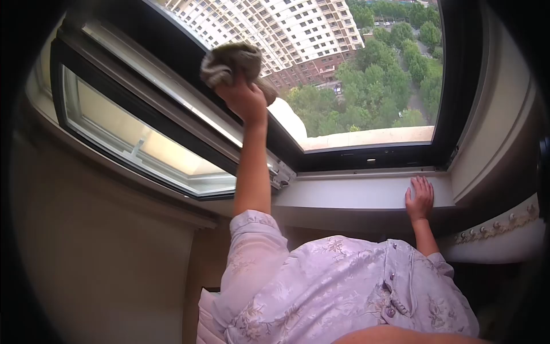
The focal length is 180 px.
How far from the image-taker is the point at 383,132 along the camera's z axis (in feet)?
2.00

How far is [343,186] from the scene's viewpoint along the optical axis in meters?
0.57

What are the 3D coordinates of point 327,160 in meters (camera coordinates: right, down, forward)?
(0.169, -0.064, 0.600)

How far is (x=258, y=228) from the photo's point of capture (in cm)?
31.6

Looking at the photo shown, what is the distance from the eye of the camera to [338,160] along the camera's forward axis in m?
0.58

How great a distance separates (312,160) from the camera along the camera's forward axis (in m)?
0.61

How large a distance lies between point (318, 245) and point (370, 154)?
39.6cm

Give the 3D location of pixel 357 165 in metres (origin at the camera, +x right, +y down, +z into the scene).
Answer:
(0.271, -0.048, 0.563)

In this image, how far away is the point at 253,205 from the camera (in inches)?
14.29

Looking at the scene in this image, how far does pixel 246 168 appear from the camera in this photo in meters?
0.36

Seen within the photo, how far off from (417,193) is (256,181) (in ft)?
1.49

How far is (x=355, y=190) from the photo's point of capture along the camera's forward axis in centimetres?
54.5

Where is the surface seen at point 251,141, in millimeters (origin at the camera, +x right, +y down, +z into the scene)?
(-56, -77, 358)

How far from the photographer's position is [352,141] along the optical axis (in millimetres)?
663
